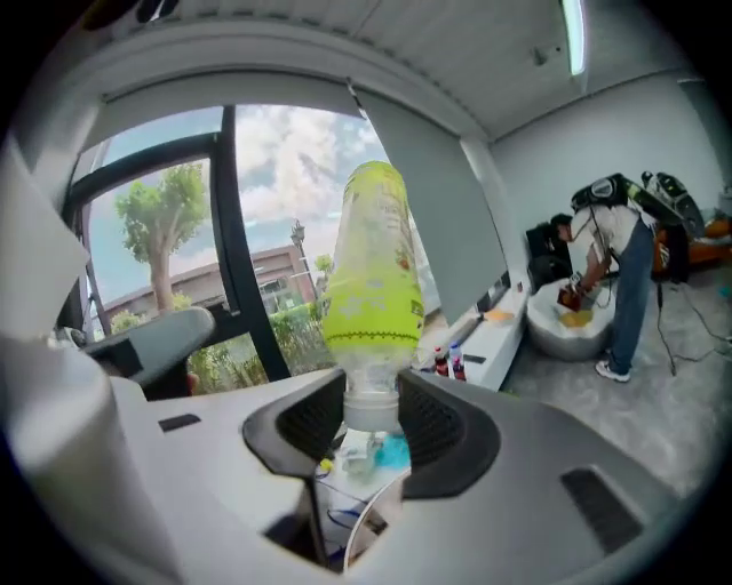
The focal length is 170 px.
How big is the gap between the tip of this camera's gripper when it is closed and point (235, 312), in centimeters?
59.0

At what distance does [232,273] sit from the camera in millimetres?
487

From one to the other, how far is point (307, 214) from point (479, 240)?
1503mm

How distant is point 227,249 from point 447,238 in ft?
3.98

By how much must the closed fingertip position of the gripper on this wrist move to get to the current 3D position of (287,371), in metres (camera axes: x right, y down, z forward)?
(-0.283, 0.236, 0.430)

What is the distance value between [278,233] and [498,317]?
1.59 meters

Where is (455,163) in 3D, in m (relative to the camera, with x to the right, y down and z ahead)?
(0.889, -1.317, 1.468)

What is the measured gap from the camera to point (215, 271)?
19.17 inches

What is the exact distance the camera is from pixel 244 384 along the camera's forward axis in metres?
0.50

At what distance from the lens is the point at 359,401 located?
85 mm

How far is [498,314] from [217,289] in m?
1.78

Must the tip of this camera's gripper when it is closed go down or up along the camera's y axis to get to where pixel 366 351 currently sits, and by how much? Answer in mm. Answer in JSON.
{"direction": "up", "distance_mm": 19}

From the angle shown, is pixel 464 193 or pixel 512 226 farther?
pixel 512 226

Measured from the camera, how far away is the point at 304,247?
64.5 centimetres

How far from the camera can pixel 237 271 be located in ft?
1.62

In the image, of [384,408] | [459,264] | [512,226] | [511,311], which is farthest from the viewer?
[512,226]

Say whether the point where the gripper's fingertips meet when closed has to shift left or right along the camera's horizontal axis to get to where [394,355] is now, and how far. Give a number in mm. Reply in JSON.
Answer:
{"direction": "right", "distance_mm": 20}

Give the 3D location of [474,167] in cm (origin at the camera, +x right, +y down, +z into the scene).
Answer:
(136.4, -161.7, 180.1)

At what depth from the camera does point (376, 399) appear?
8.5 cm

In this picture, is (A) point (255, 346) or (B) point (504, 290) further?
(B) point (504, 290)

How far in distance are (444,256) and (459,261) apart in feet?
0.62

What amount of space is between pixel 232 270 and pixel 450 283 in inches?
43.80

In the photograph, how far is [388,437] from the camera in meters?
0.57

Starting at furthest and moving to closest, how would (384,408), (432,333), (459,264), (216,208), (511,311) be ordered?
1. (511,311)
2. (459,264)
3. (432,333)
4. (216,208)
5. (384,408)

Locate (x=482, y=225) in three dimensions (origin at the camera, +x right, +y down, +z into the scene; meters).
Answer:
(1.139, -0.655, 1.535)

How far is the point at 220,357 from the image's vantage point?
0.49m

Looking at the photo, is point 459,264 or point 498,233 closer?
point 459,264
